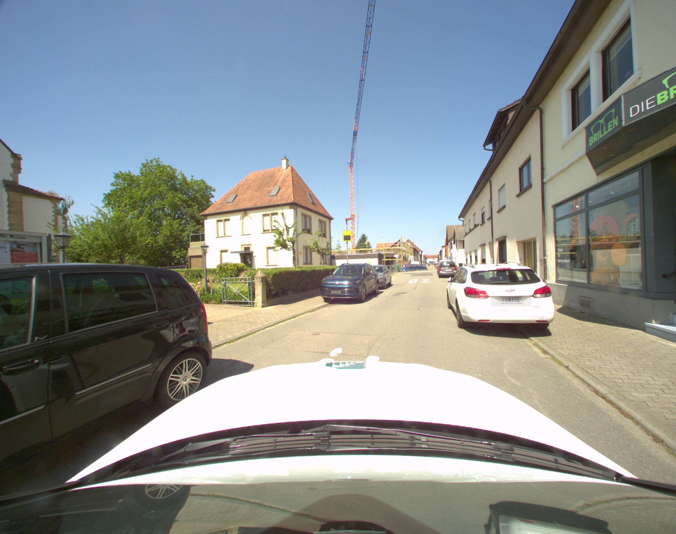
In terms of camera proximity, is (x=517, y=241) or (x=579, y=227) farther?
(x=517, y=241)

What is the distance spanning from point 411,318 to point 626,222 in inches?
205

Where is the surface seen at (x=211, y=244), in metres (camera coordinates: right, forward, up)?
(-15.01, 28.96, 2.32)

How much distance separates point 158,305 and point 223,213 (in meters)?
28.4

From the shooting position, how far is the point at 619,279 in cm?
604

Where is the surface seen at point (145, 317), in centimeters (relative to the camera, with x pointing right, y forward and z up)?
(-204, 261, -53)

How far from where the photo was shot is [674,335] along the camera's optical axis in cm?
420

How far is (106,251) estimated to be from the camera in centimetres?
1274

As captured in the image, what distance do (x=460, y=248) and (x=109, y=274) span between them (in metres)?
42.8

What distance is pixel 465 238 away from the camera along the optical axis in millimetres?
31820

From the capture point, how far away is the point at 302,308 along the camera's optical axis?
9.25 metres

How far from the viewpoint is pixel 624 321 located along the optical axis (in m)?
5.34

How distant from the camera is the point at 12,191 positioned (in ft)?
74.6

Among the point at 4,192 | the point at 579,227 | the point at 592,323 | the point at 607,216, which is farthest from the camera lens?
the point at 4,192

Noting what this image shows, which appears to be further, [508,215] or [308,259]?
[308,259]

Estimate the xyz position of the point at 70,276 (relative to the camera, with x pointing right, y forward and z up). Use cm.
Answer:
(-233, 216, -9)

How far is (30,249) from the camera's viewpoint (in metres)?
4.16

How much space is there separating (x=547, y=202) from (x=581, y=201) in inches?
37.2

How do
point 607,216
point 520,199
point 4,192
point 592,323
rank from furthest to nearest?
point 4,192
point 520,199
point 607,216
point 592,323

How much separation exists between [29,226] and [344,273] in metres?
32.6

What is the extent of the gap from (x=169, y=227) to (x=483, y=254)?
41795 mm

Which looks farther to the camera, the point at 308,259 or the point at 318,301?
the point at 308,259

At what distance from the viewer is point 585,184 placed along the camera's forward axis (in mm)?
6597
